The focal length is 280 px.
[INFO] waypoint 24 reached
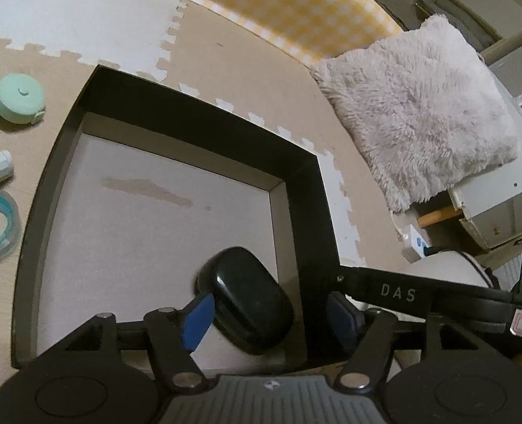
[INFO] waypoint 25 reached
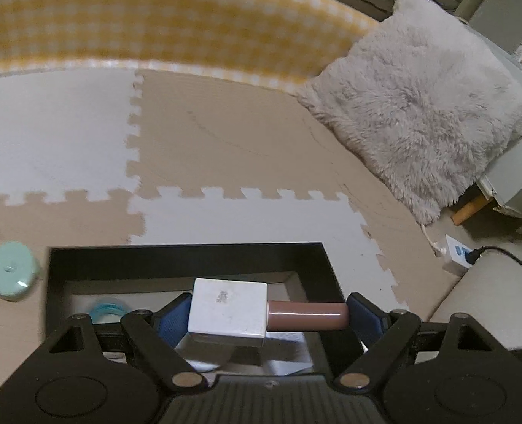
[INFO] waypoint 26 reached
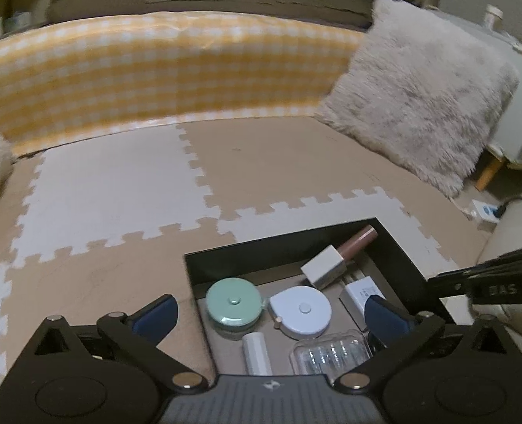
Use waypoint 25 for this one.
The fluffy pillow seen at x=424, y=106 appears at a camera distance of 387mm.
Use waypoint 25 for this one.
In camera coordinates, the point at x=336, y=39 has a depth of 460mm.
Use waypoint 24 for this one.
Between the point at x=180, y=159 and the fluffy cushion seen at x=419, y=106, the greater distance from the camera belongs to the fluffy cushion seen at x=419, y=106.
